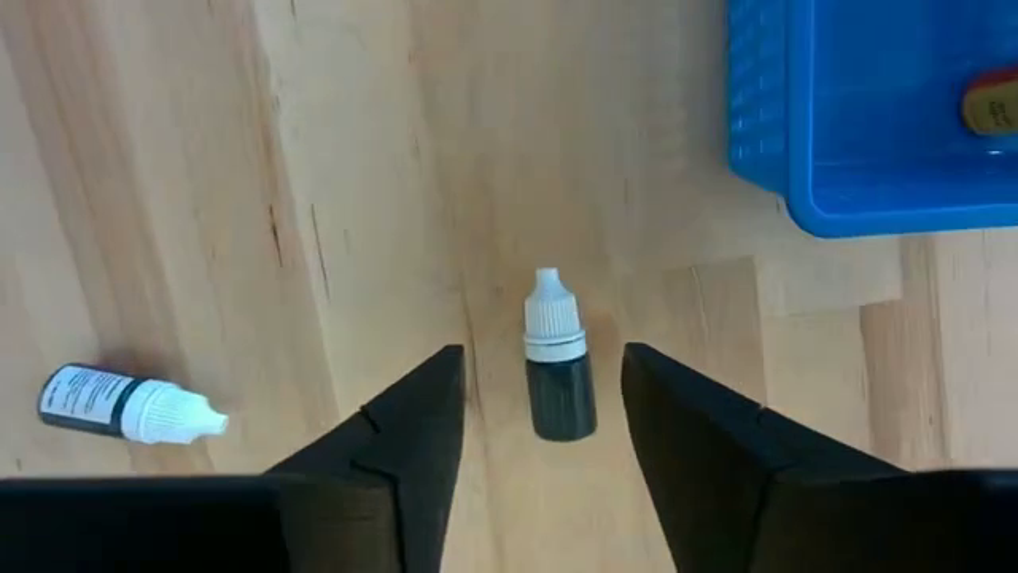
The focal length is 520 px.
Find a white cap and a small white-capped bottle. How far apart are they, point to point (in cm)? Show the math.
White cap: at (557, 336), depth: about 14.1 cm
Small white-capped bottle: at (104, 403), depth: about 14.4 cm
Gap across the image: about 12.8 cm
Depth gap = 14.4 - 14.1 = 0.3 cm
Straight-line distance = sqrt(gap across the image^2 + depth gap^2) = sqrt(12.8^2 + 0.3^2) = 12.8 cm
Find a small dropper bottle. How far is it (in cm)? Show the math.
Position in the image: (560, 381)
Opposite edges: (546, 267), (566, 440)
Size in pixels = sqrt((566 - 546)^2 + (440 - 267)^2) = 174 px
Actual size: about 4.8 cm
Depth = focal length * actual size / size in pixels = 520 * 4.8 / 174 = 14.3 cm
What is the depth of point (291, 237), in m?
0.154
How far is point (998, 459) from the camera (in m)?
0.162
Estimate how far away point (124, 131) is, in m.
0.150
